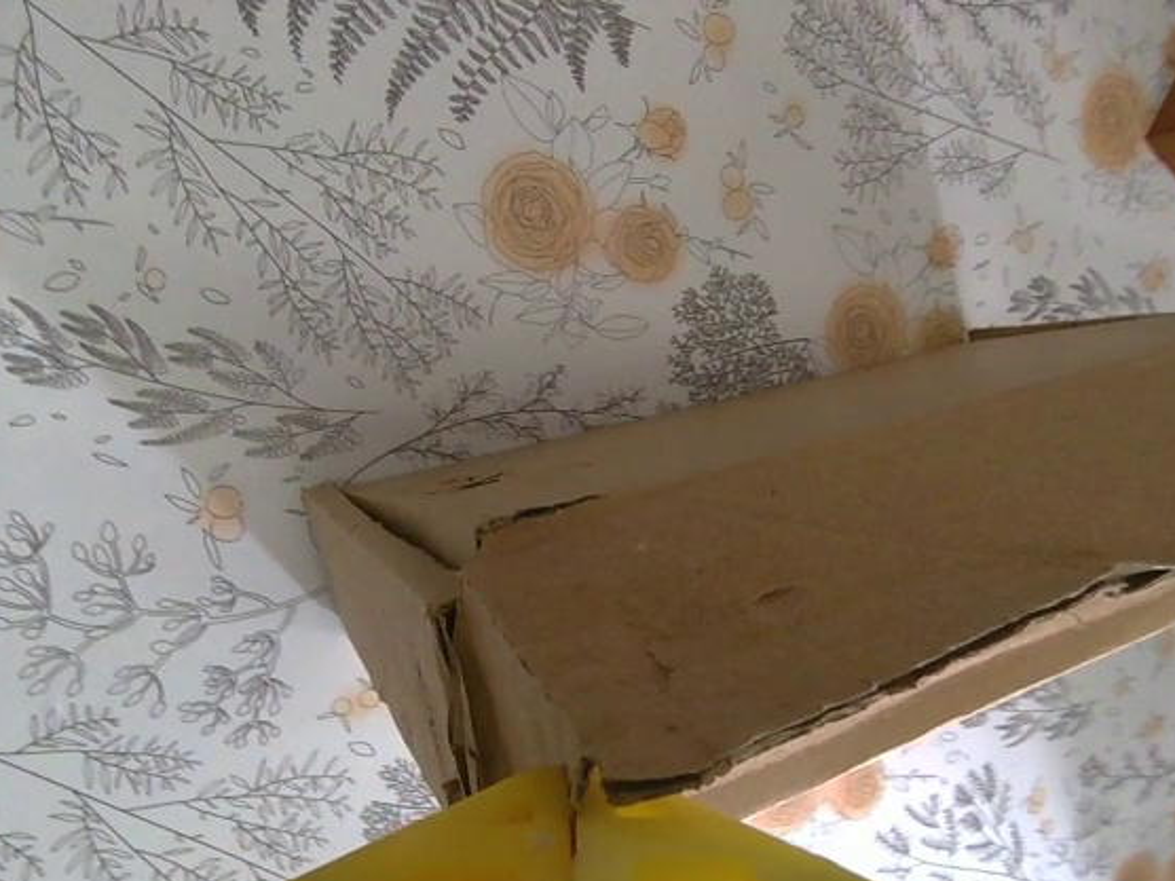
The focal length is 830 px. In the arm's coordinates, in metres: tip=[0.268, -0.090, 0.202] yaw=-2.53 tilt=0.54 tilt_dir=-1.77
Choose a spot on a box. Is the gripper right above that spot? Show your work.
Box: at (719, 655)
Going straight down, the gripper lands at: (363, 597)
Error right in the image ≈ 0.019 m
Error up in the image ≈ 0.016 m, ignoring height (the point only appears below the landing spot because of the viewpoint)
Image right, in the arm's axes = (cos(yaw), sin(yaw)) = (cos(-2.53), sin(-2.53)) = (-0.819, -0.574)
Image up, in the arm's axes = (-sin(yaw), cos(yaw)) = (0.574, -0.819)
Move = error right × image right + error up × image up = 0.019 × (-0.819, -0.574) + 0.016 × (0.574, -0.819) = (-0.006, -0.024) m
Target = tip + move = (0.268, -0.090) + (-0.006, -0.024) = (0.262, -0.114) m
Distance to move = √((-0.006)² + (-0.024)²) = 0.025 m
Lined up (within 0.02 m)? 0.025 ≥ 0.02, so no
